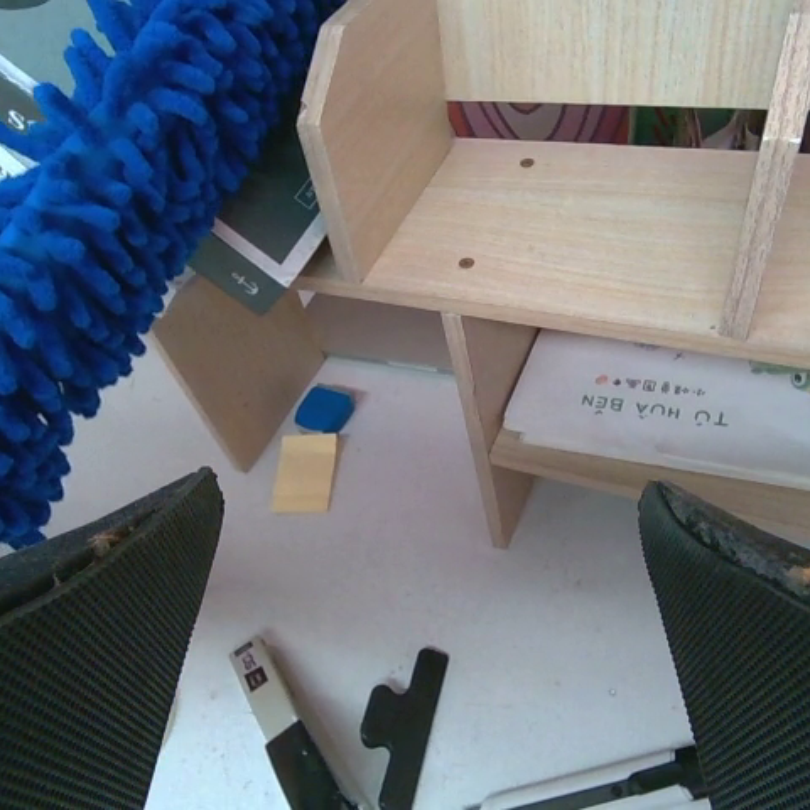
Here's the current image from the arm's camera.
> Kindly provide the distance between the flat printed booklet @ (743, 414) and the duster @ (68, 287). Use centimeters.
About 34.2 cm.
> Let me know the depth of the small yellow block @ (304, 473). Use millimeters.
About 584 mm.
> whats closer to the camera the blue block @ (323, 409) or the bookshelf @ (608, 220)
The bookshelf.
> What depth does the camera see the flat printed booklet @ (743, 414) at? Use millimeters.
About 382 mm.
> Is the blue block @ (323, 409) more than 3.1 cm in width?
Yes.
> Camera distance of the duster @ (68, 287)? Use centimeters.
About 20.8 cm.
